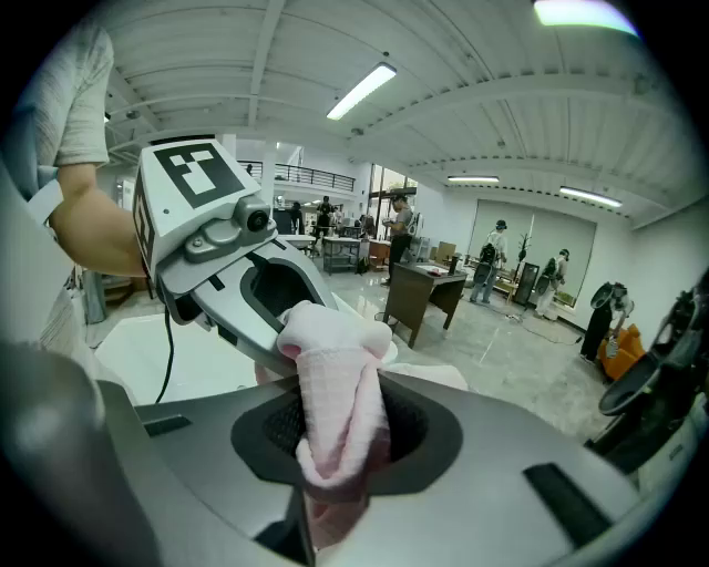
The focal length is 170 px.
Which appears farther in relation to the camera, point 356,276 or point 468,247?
point 468,247

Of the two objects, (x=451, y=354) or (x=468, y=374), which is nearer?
(x=468, y=374)

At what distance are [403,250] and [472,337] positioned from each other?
197.5 centimetres

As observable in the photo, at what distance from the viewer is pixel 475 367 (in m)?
1.358

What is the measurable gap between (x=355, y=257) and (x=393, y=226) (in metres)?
1.356

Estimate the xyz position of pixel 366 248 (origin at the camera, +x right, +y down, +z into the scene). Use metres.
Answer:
(0.428, -0.999, 4.081)

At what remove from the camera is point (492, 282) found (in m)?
2.879

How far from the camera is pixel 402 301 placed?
64.22 inches

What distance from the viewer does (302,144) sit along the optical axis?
2606 millimetres

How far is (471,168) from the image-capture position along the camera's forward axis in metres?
2.845

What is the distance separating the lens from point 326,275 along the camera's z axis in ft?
11.710

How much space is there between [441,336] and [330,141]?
4.017 meters

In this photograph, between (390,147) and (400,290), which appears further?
(390,147)

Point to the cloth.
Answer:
[334, 399]

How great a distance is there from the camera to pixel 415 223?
2788 mm

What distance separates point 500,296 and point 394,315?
4.122m

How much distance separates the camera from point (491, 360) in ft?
4.705

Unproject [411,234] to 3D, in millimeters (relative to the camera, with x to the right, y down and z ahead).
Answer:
(1151, -1001, 2877)
